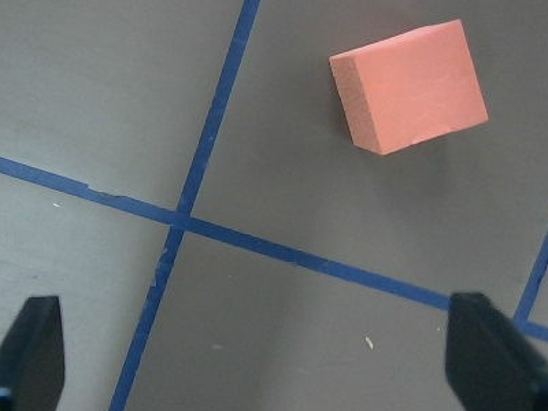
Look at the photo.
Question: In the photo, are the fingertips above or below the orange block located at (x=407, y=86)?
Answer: Below.

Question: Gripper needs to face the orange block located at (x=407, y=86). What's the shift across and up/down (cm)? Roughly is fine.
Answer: 9 centimetres right / 3 centimetres up.

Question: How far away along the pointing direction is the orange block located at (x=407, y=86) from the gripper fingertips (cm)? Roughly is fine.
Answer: 21 centimetres.

